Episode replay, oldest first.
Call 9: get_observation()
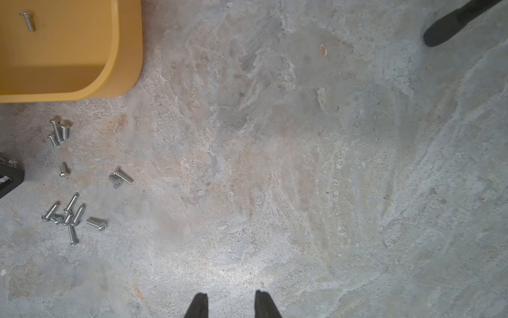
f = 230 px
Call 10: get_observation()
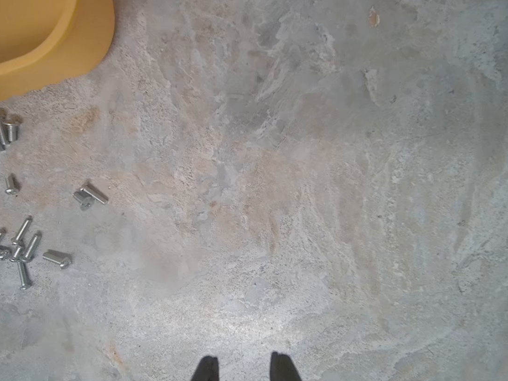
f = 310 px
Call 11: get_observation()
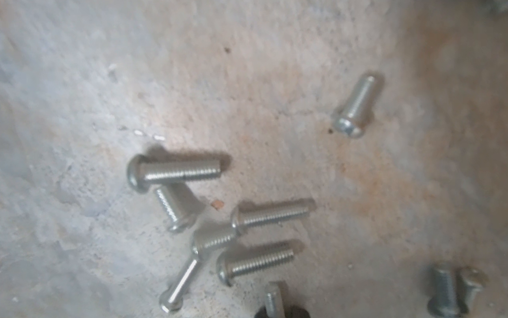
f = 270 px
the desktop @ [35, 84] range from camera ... 78 millimetres
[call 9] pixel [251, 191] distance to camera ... 241 millimetres
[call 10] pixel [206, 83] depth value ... 235 millimetres
